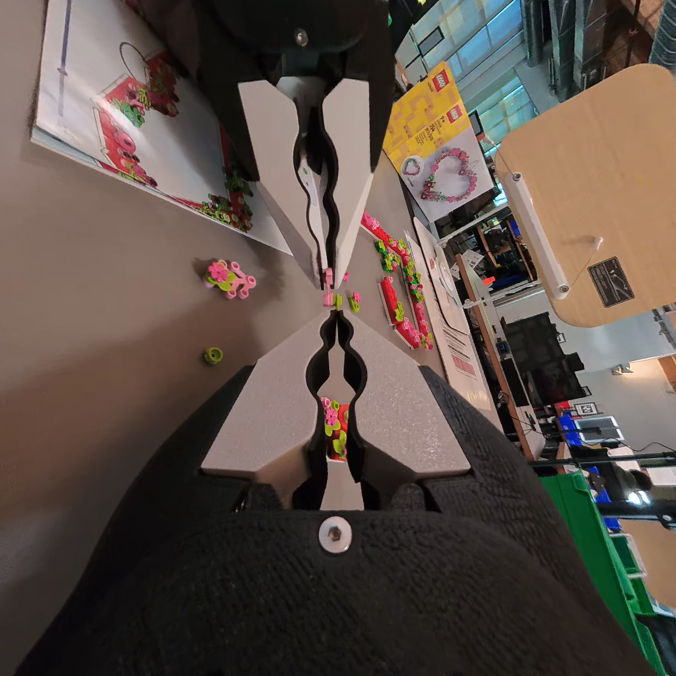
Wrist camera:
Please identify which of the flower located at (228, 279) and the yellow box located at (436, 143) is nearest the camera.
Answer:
The flower, I think.
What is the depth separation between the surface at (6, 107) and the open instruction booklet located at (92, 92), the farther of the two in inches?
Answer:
I'd say 1.0 inches.
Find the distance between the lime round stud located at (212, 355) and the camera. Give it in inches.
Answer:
The lime round stud located at (212, 355) sits about 5.2 inches away.
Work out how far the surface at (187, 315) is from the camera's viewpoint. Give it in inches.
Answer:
Somewhere near 5.1 inches.
